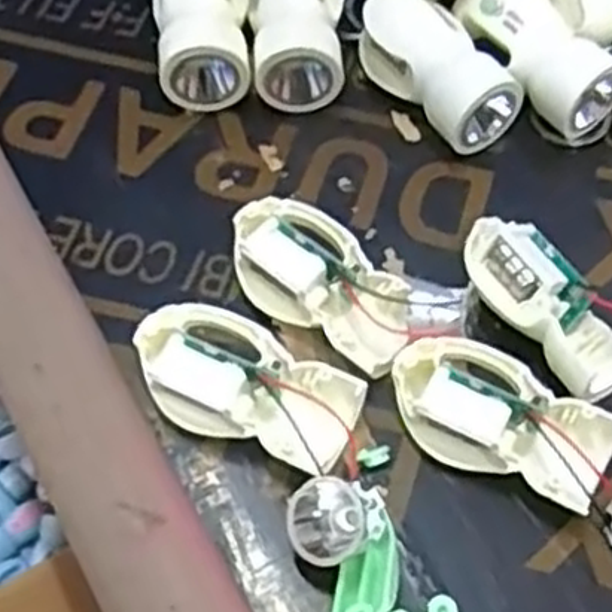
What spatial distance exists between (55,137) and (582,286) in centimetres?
18.6

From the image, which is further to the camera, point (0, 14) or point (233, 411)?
point (0, 14)

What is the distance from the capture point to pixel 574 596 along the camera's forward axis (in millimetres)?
267

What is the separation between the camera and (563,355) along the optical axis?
0.935 feet

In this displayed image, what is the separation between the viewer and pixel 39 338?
0.30 m

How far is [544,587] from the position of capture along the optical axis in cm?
26.9

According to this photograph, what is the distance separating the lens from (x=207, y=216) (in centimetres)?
33.7

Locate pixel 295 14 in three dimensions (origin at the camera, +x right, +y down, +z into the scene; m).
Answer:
(-0.003, -0.099, 0.349)

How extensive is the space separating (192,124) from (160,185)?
0.090ft

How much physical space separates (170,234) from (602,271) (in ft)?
0.46

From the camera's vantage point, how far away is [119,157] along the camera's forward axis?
35.0cm

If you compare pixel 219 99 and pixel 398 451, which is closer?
pixel 398 451

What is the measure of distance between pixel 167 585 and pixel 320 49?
181 mm

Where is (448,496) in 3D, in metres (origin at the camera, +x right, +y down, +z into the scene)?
(0.041, 0.055, 0.285)

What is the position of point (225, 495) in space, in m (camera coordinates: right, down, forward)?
(-0.023, 0.054, 0.287)

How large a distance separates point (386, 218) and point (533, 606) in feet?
0.45

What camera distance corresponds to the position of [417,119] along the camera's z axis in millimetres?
354

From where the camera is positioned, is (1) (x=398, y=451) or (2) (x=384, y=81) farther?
(2) (x=384, y=81)

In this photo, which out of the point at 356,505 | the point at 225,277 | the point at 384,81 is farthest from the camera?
the point at 384,81

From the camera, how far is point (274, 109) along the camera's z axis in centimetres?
35.7

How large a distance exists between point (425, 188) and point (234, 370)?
103 mm

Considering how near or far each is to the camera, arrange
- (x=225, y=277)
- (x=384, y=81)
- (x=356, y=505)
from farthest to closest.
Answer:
(x=384, y=81), (x=225, y=277), (x=356, y=505)

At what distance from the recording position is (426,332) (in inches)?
11.51
